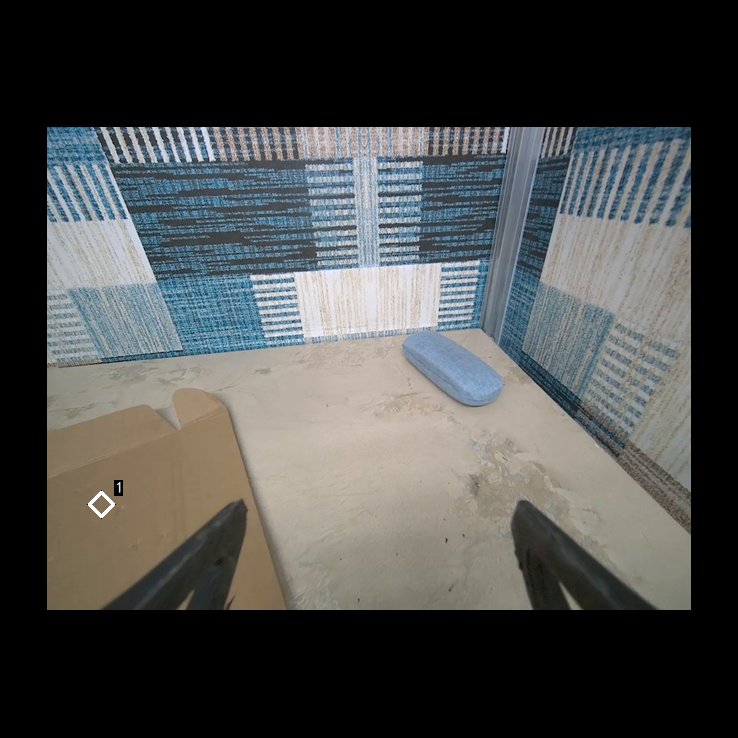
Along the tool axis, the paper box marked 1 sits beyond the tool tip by 10.1 cm.
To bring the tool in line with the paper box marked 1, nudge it left.
